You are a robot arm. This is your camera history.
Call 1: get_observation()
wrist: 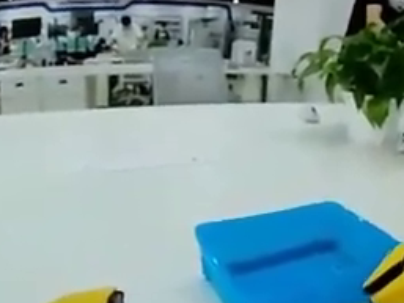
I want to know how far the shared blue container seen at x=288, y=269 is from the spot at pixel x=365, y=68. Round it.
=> Approx. 0.5 meters.
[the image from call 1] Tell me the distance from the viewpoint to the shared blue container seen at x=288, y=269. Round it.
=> Approx. 0.3 meters.
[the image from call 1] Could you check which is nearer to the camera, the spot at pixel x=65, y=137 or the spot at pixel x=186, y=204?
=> The spot at pixel x=186, y=204.
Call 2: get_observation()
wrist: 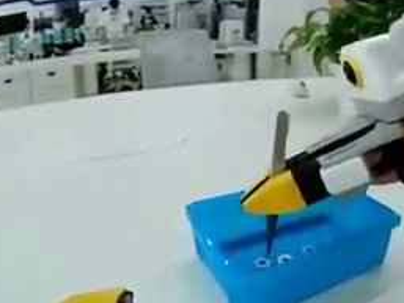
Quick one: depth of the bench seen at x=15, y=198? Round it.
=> Approx. 0.4 meters.
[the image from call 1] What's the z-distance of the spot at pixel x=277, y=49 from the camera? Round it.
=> Approx. 3.6 meters.
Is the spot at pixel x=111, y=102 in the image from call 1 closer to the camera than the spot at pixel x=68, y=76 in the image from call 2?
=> No.
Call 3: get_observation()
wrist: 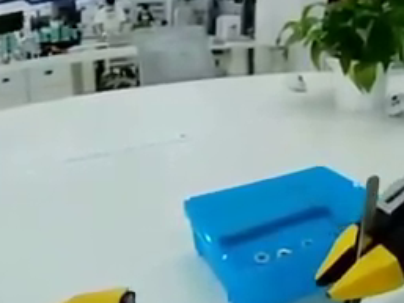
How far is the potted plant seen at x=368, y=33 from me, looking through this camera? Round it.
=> Approx. 0.6 meters.
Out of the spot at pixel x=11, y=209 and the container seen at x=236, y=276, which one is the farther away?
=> The spot at pixel x=11, y=209.
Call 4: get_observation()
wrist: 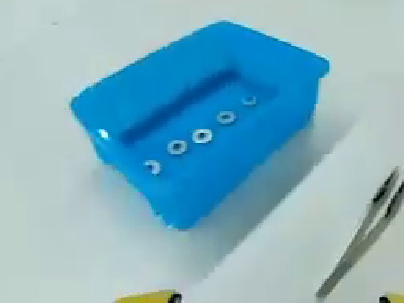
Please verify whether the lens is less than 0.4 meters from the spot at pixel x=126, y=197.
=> Yes.
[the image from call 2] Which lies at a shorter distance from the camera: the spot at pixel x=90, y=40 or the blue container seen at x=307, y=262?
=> The blue container seen at x=307, y=262.
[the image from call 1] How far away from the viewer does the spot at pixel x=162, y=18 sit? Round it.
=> Approx. 5.1 meters.
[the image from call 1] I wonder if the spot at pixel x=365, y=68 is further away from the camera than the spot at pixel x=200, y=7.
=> No.
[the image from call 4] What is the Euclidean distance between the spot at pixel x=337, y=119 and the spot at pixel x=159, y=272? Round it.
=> Approx. 0.2 meters.
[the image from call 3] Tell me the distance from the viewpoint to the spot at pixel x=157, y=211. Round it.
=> Approx. 0.4 meters.
